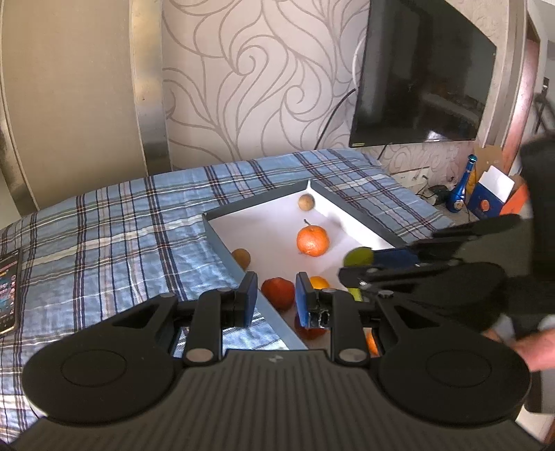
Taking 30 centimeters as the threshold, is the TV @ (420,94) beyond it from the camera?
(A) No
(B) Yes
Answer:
B
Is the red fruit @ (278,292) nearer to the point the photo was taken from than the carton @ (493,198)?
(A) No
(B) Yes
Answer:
B
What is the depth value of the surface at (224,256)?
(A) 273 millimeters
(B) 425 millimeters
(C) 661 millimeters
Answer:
A
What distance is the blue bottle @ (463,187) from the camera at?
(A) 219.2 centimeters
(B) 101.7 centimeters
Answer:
B
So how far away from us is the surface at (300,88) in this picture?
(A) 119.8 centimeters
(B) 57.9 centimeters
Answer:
B
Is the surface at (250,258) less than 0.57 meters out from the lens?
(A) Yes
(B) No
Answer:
A
